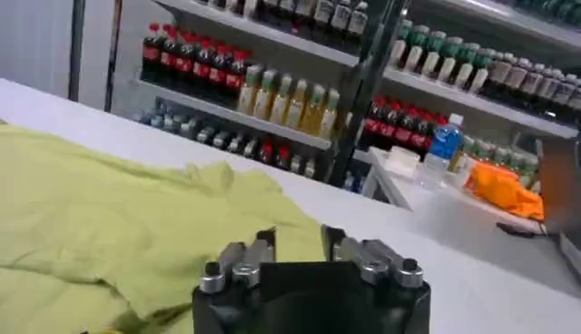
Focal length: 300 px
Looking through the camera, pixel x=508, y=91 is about 1.267 m away.
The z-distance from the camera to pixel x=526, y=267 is 0.518 m.
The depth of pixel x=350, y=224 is 0.461 m.
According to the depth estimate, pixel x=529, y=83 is 1.231 m from the camera.
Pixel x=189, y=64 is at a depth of 1.234 m.
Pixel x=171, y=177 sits 0.405 m from the camera.
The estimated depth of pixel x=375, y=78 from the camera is 1.108 m.
